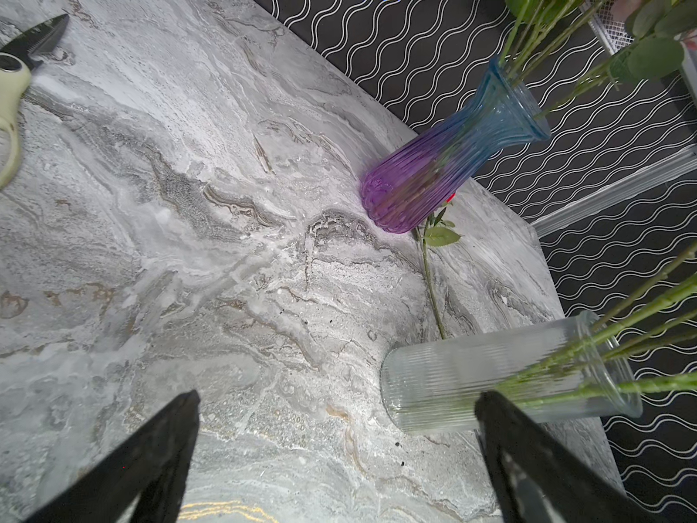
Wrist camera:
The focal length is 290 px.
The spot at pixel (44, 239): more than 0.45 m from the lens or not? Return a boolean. false
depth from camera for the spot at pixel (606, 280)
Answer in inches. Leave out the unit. 29.9
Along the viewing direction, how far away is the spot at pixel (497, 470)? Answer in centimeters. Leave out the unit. 9.2
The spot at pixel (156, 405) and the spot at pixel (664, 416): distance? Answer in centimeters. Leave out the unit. 88.2
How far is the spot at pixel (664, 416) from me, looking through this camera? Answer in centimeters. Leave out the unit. 61.4
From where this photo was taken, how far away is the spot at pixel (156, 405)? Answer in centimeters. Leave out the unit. 20.8
